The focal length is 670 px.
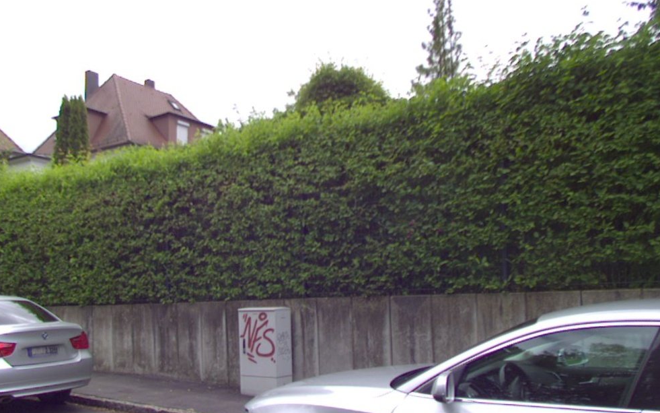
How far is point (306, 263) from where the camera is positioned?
8.25 metres

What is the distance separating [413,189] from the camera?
758 centimetres

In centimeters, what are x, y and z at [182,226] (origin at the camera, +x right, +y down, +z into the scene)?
(-228, 30, 1023)

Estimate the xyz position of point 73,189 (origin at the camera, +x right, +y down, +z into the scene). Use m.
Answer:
(-4.50, -0.31, 11.43)

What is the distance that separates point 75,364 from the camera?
7.43 meters

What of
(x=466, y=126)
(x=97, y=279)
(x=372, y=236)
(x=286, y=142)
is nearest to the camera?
(x=466, y=126)

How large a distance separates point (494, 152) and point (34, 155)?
113ft

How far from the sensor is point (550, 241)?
678cm

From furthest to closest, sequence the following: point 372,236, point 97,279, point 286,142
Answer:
point 97,279
point 286,142
point 372,236

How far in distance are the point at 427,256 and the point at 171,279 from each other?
398cm

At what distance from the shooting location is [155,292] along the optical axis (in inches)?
392

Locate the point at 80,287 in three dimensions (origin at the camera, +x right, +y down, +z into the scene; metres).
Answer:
(-4.23, 1.32, 10.92)

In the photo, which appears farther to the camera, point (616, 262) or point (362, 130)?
point (362, 130)

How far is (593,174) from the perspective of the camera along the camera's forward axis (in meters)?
6.90

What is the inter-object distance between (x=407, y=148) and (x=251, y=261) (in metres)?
2.48

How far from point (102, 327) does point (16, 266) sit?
271 cm

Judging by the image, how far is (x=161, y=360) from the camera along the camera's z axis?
954 centimetres

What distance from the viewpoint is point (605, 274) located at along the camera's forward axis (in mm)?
7483

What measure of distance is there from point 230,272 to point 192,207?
1.33m

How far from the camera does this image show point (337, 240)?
27.0 feet

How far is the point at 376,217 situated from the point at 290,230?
1.34m
